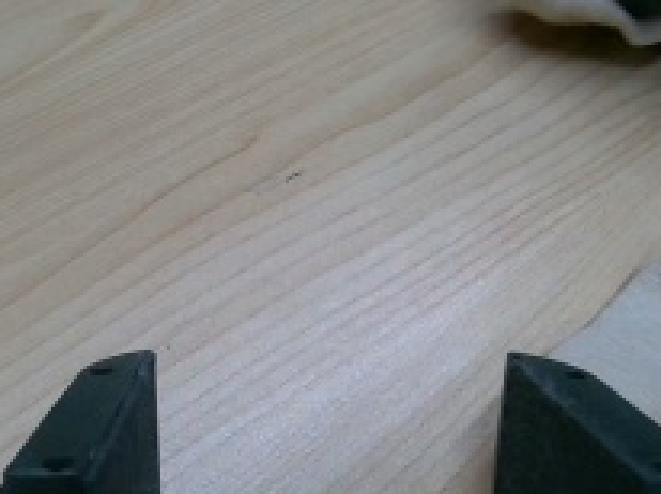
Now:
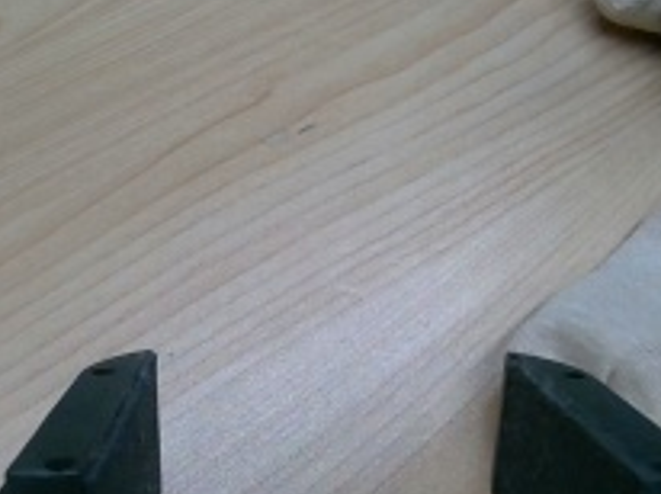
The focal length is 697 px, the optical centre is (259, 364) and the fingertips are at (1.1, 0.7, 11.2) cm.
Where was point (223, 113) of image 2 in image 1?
[208, 160]
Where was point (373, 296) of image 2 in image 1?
[363, 355]
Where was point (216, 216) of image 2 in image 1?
[202, 269]
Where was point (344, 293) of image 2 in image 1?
[334, 351]
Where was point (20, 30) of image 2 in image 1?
[2, 73]
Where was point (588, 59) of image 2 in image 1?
[580, 100]
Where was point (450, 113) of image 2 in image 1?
[440, 159]
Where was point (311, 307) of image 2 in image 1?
[300, 366]
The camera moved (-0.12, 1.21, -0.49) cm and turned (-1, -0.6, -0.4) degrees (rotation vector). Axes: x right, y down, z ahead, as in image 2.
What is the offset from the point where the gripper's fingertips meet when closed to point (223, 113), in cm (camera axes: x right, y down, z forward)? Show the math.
In image 1: (208, 160)
Lens distortion: small
With the camera's turn undone = (208, 160) rotated by (1, 0.6, 0.4) degrees = (217, 147)
Disparity in y = 147 - 113 = 34 px
Pixels from centre = 147 - 364 = -217 px
Depth = (focal length · move down - pixels from centre · move ahead) / disparity = (697 · 1.21 - (-217) · (-0.49)) / 34 = (843.37 - 106.33) / 34 = 737.04 / 34 = 21.7 cm
Right of the camera = (x - centre x) · depth / focal length = (223 - 259) · 21.7 / 697 = -1.1 cm
Down from the camera = (y - centre y) · depth / focal length = (113 - 364) · 21.7 / 697 = -7.8 cm
Offset = (right, down, depth) - fingertips = (-1.1, -7.8, 21.7) - (1.1, 0.7, 11.2) = (-2.2, -8.5, 10.5) cm
Between the fingers? no
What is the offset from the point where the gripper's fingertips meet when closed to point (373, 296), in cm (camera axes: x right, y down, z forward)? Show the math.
In image 1: (363, 355)
Lens distortion: small
With the camera's turn undone = (363, 355) rotated by (1, 0.6, 0.4) degrees = (371, 344)
Disparity in y = 344 - 296 = 48 px
Pixels from centre = 344 - 364 = -20 px
Depth = (focal length · move down - pixels from centre · move ahead) / disparity = (697 · 1.21 - (-20) · (-0.49)) / 48 = (843.37 - 9.8) / 48 = 833.57 / 48 = 17.4 cm
Right of the camera = (x - centre x) · depth / focal length = (373 - 259) · 17.4 / 697 = 2.8 cm
Down from the camera = (y - centre y) · depth / focal length = (296 - 364) · 17.4 / 697 = -1.7 cm
Offset = (right, down, depth) - fingertips = (2.8, -1.7, 17.4) - (1.1, 0.7, 11.2) = (1.7, -2.4, 6.2) cm
Between the fingers? no
